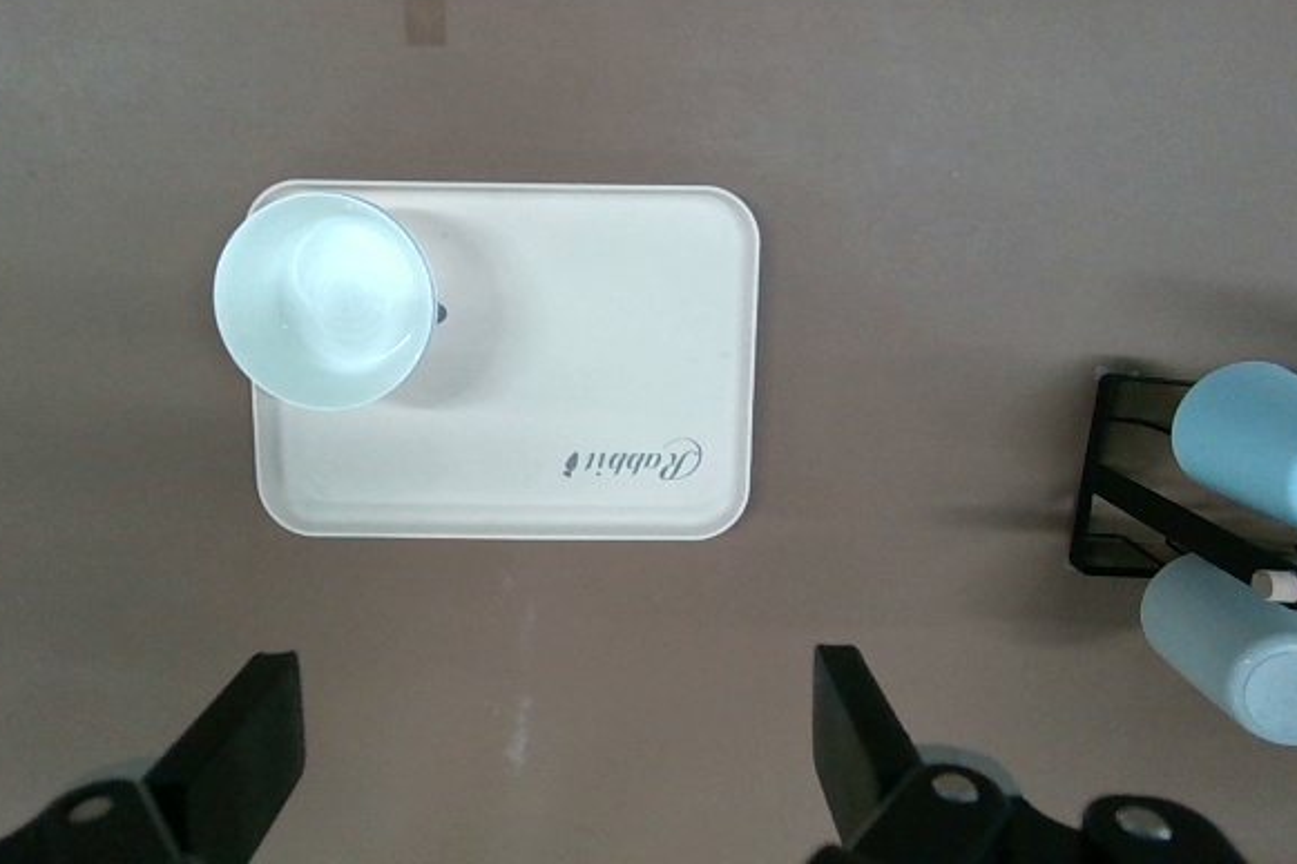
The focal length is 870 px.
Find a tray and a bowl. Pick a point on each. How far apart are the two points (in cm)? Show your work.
Tray: pixel (565, 351), depth ≈ 53.2 cm
Bowl: pixel (327, 295), depth ≈ 51.0 cm
Gap in the image plane ≈ 14.4 cm
Depth gap = 53.2 - 51.0 = 2.2 cm
Distance = sqrt(gap in the image plane^2 + depth gap^2) = sqrt(14.4^2 + 2.2^2) = 14.6 cm
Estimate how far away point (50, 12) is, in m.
0.495
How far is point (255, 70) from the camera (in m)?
0.503
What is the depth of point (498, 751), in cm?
57.5
